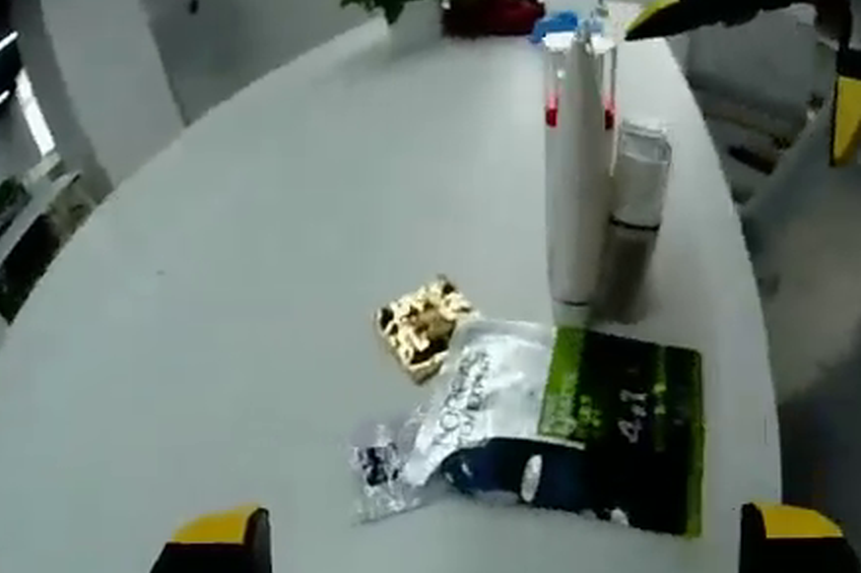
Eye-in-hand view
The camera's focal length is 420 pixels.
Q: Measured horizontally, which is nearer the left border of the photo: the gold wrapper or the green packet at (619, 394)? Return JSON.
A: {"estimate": "the gold wrapper"}
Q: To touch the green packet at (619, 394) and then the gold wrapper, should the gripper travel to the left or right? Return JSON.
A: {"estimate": "left"}
